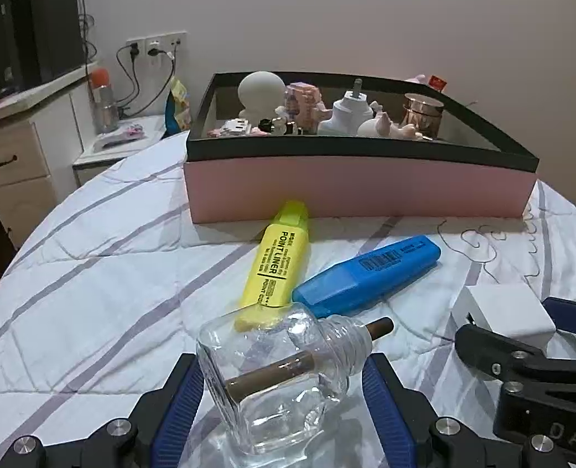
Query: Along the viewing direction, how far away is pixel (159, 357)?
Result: 13.8 cm.
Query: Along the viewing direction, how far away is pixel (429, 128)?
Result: 33.3 cm.
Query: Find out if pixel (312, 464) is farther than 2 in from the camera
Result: Yes.
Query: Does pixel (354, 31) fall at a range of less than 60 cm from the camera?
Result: No.
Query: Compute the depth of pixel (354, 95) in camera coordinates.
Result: 29.1 cm.
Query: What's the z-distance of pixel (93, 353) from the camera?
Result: 13.6 cm.
